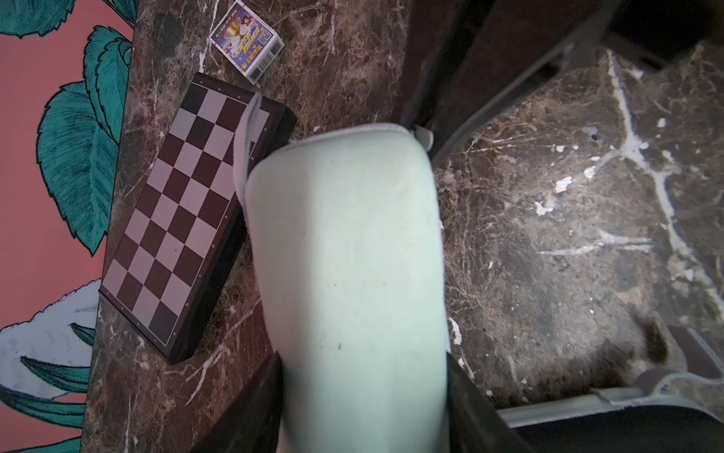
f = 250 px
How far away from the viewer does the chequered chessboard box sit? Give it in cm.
28.4 cm
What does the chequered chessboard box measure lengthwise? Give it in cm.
28.1 cm
